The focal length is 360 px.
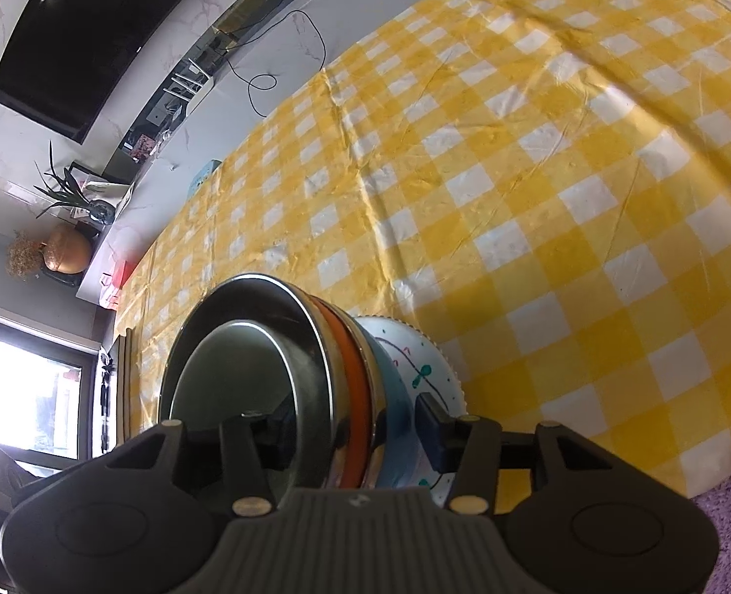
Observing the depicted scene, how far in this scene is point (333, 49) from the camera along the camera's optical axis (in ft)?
4.109

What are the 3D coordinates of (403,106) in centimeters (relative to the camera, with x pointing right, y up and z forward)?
(3.6, 18.4, 32.0)

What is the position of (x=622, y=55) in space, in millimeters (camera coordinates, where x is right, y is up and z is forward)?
(207, 198, 194)

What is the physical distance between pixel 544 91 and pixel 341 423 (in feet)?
0.911

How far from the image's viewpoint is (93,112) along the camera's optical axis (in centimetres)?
123.8

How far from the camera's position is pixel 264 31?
3.821 ft

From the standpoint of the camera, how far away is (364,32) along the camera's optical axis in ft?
3.967

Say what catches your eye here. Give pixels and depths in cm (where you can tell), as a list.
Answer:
- plate (417,359): 20.5 cm
- cable (269,79)
- tablecloth (564,178): 20.4 cm

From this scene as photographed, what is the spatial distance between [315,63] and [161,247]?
1.123m

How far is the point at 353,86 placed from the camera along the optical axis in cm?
38.7

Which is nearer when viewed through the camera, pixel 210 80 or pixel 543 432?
pixel 543 432

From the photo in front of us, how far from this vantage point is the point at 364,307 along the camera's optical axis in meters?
0.266

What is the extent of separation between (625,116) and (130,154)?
2.135 m

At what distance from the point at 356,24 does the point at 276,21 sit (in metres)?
0.317

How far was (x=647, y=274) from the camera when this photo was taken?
0.515ft

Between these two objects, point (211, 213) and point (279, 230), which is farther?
point (211, 213)

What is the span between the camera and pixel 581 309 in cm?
17.6

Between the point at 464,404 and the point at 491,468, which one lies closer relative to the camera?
the point at 491,468
